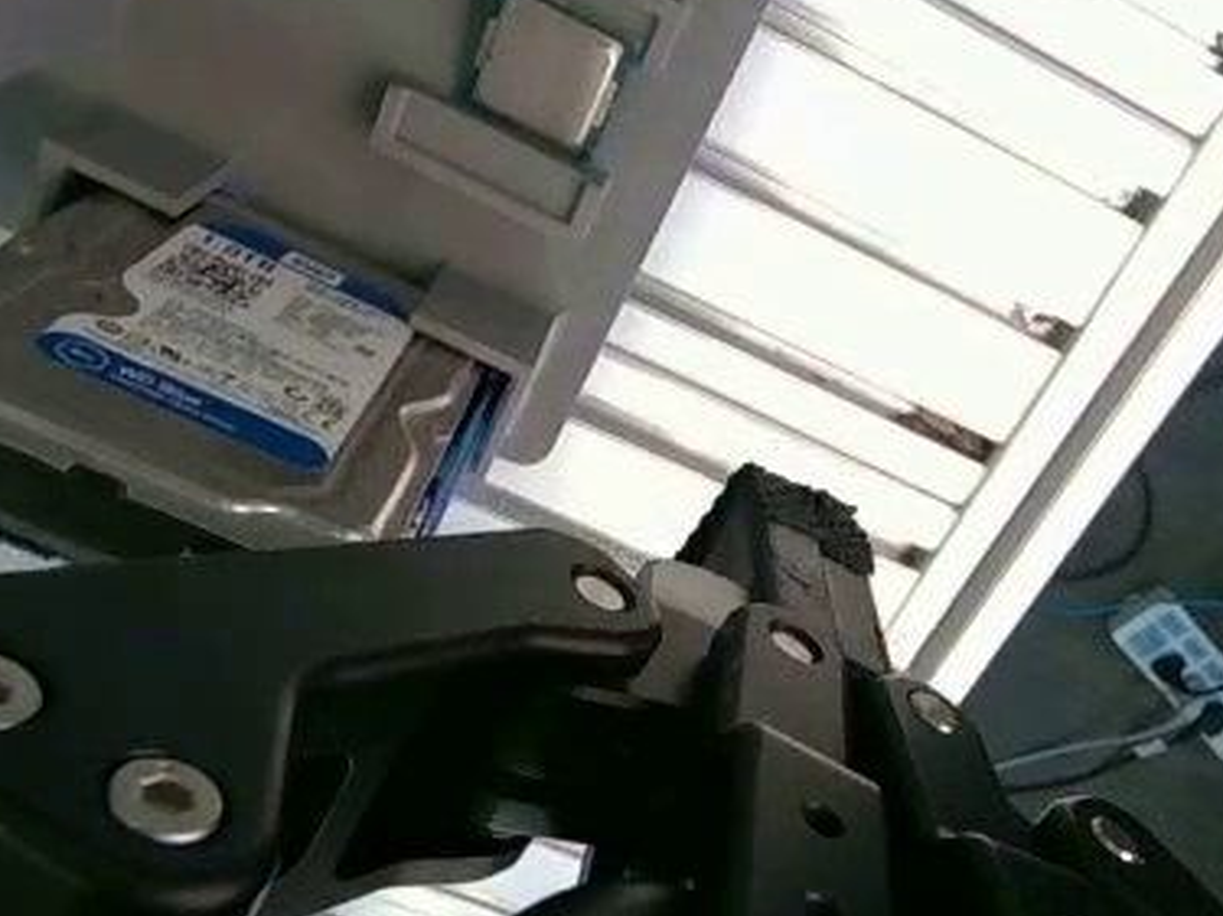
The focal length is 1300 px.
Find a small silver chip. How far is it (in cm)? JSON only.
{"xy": [546, 66], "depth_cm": 31.4}
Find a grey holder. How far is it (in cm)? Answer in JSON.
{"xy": [308, 8], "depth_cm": 31.7}
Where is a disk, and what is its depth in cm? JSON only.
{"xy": [197, 373], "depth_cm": 26.4}
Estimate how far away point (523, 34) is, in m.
0.31
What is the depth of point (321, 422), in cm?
27.1
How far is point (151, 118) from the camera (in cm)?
33.2
